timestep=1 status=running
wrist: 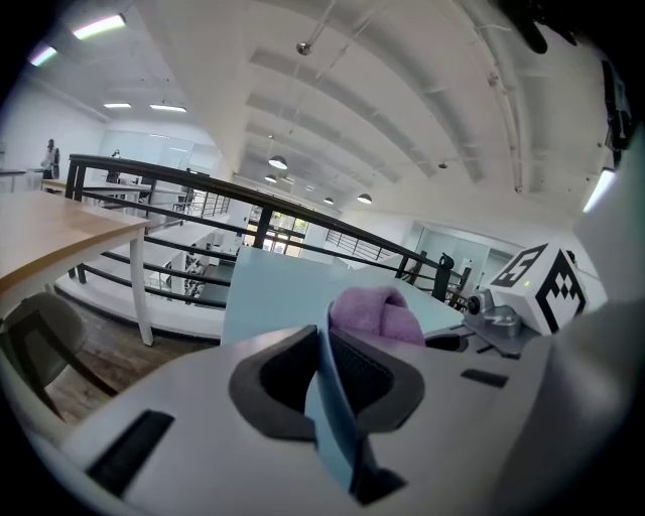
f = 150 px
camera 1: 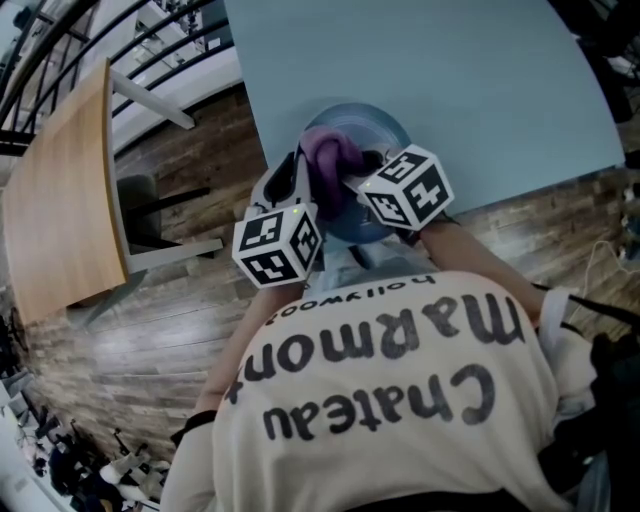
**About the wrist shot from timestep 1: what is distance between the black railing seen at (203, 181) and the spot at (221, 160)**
4.97 metres.

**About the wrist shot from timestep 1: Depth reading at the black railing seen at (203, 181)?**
0.63 metres.

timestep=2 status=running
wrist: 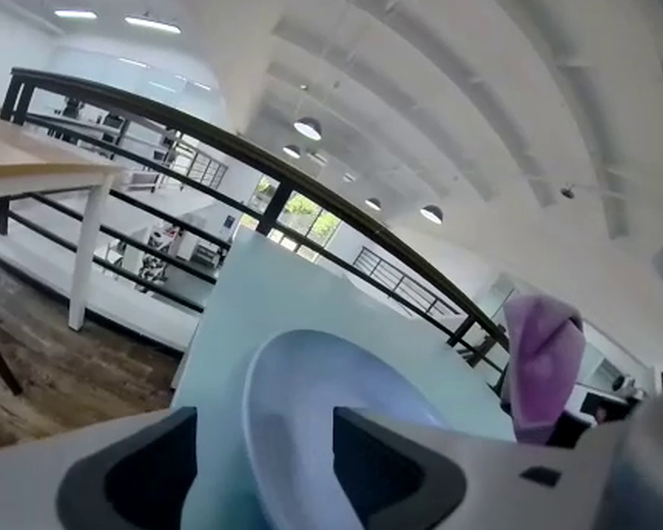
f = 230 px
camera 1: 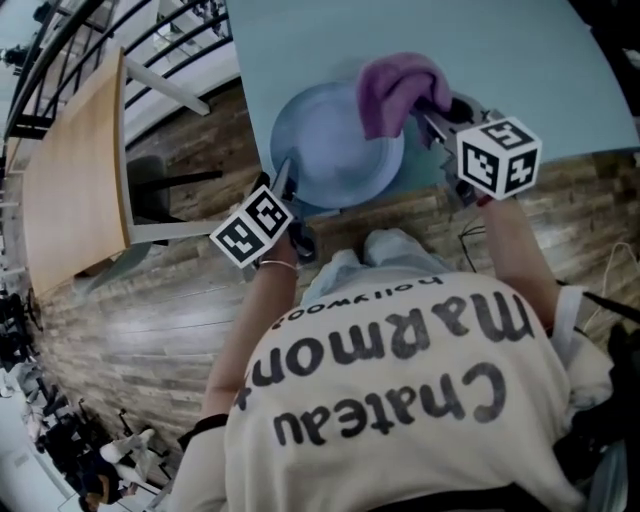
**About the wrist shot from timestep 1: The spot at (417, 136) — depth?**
2.75 metres.

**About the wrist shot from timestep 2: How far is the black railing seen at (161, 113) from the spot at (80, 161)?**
0.42 metres.

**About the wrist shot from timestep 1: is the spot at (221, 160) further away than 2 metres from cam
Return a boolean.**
True

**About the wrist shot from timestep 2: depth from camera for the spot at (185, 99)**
3.88 metres.

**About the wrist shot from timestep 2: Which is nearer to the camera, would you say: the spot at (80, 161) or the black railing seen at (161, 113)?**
The spot at (80, 161).

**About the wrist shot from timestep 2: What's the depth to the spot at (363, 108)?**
4.76 metres.

